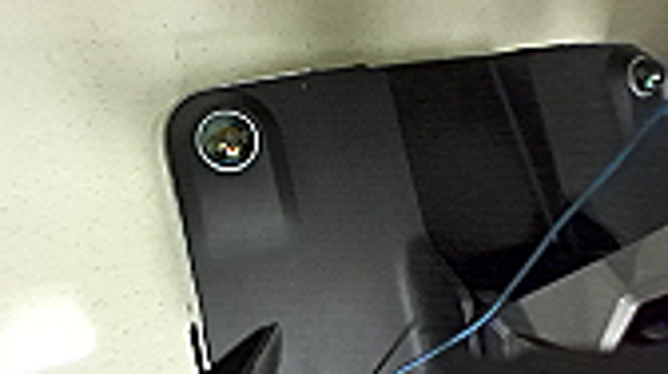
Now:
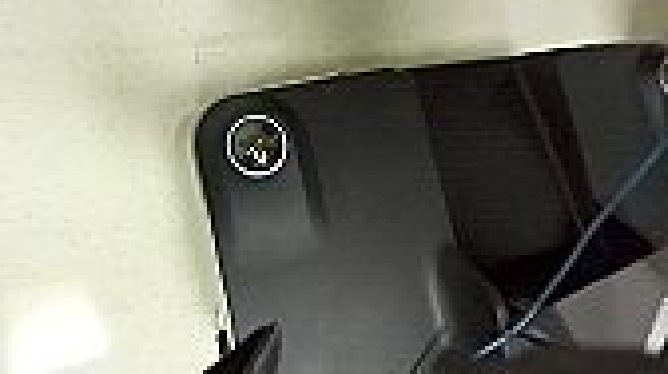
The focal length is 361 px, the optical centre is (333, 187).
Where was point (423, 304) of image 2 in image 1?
[393, 297]
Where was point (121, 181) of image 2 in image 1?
[99, 177]
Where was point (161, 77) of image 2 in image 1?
[140, 73]
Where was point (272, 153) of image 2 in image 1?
[242, 149]
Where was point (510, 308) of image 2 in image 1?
[476, 300]
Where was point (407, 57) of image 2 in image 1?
[385, 54]
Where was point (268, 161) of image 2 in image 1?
[239, 157]
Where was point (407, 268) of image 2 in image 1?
[378, 262]
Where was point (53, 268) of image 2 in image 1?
[30, 264]
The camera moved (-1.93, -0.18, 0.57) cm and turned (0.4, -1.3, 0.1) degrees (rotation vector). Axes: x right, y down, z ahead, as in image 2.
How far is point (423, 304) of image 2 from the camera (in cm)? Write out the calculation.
In image 1: (393, 297)
Lens distortion: small
Corrected for the turn = (393, 297) rotated by (-0.4, 1.3, -0.1) degrees = (402, 300)
Parallax in x = 402 - 423 = -21 px
Pixels from centre = 402 - 333 = 69 px
Depth = (focal length * move right - pixels from centre * move ahead) / parallax = (361 * (-1.93) - 69 * 0.57) / (-21) = (-696.73 - 39.33) / (-21) = -736.06 / (-21) = 35.1 cm
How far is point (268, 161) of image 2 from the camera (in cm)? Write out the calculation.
In image 1: (239, 157)
Lens distortion: small
Corrected for the turn = (239, 157) rotated by (-0.4, 1.3, -0.1) degrees = (248, 160)
Parallax in x = 248 - 268 = -20 px
Pixels from centre = 248 - 333 = -85 px
Depth = (focal length * move right - pixels from centre * move ahead) / parallax = (361 * (-1.93) - (-85) * 0.57) / (-20) = (-696.73 - (-48.45)) / (-20) = -648.28 / (-20) = 32.4 cm
